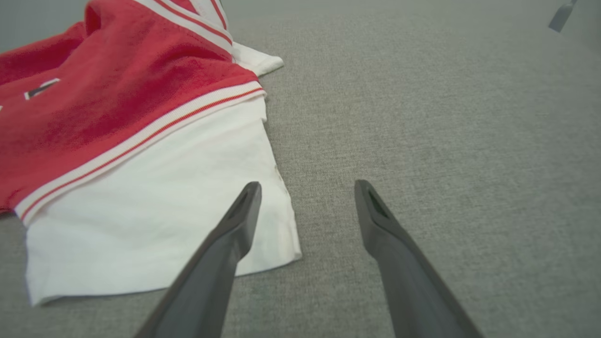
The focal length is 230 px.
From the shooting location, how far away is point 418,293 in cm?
6.2

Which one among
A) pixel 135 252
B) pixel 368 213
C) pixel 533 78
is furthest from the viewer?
pixel 533 78

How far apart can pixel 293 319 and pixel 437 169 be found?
0.106 metres

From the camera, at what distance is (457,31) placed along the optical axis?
234mm

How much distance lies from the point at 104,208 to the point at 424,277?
154 millimetres

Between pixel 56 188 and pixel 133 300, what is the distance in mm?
84

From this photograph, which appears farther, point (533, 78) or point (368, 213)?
point (533, 78)

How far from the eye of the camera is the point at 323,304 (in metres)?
0.098

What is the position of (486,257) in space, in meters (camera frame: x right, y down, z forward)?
(0.084, 0.040, 0.103)

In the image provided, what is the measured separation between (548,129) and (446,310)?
0.526 ft

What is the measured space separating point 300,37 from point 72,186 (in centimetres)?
23.1

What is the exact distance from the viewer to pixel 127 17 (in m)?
0.164

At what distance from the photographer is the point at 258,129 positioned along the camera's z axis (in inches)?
5.77

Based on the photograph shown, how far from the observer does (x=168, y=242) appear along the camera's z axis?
0.380 ft

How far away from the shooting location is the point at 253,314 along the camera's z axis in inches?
3.84

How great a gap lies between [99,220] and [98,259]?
0.068 feet

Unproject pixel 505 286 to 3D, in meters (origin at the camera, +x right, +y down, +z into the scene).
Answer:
(0.087, 0.050, 0.096)

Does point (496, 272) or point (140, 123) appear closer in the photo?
point (496, 272)

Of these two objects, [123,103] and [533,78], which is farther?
[533,78]

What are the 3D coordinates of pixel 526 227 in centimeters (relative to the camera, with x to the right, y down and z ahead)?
(10.9, 2.8, 10.9)

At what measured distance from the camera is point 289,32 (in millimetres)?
258

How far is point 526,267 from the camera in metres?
0.100

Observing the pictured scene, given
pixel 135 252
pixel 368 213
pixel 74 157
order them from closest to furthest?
pixel 368 213 → pixel 135 252 → pixel 74 157
